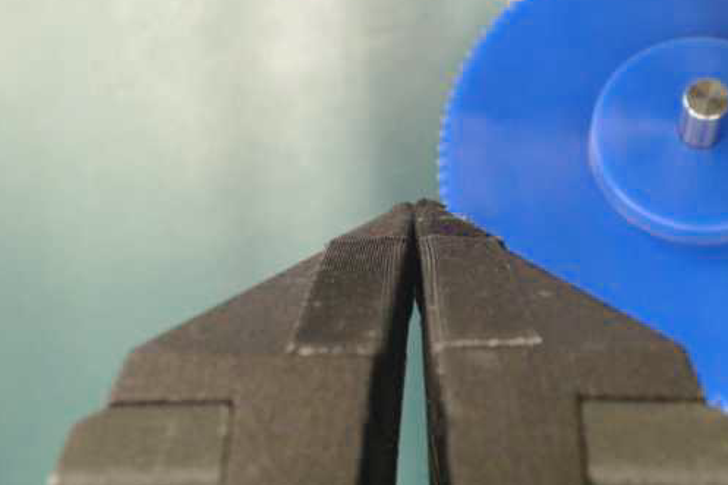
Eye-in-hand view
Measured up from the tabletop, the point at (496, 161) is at 54 mm.
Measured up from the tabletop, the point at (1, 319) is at 0 mm.
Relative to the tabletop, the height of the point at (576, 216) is 53 mm.
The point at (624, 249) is 52 mm above the tabletop.
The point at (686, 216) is 62 mm above the tabletop.
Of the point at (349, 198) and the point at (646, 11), the point at (646, 11) is higher.
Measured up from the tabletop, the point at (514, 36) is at 56 mm.
